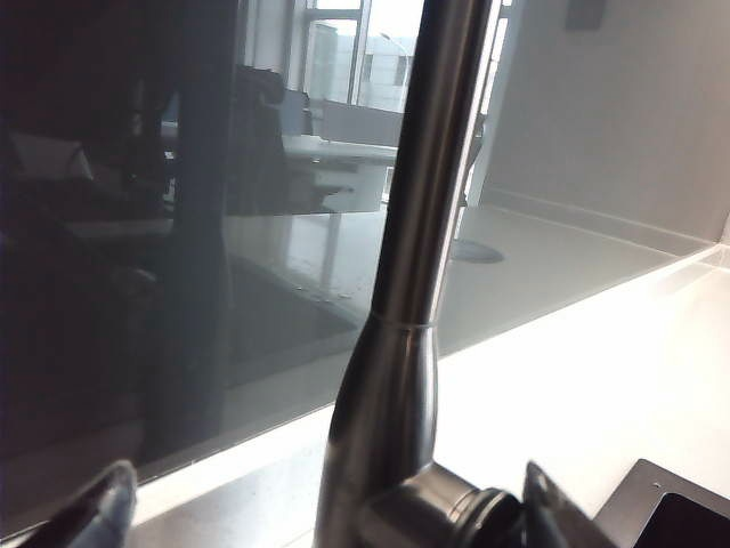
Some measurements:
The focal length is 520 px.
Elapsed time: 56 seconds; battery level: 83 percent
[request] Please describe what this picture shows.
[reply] The picture shows a brushed metal faucet on a white countertop in front of a glossy dark panel that reflects a room with windows, with two gripper fingertips visible at the bottom edge.
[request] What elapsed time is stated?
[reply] 56 seconds
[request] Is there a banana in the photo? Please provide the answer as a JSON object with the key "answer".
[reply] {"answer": "no"}
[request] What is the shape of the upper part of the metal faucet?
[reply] It is a long, slender cylinder.
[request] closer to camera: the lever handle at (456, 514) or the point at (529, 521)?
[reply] The point at (529, 521).
